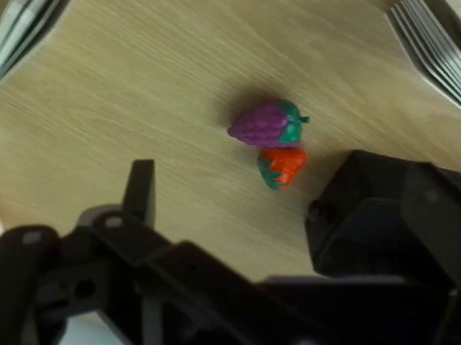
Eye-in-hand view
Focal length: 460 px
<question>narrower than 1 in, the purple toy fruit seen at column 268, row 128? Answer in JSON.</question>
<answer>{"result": false}</answer>
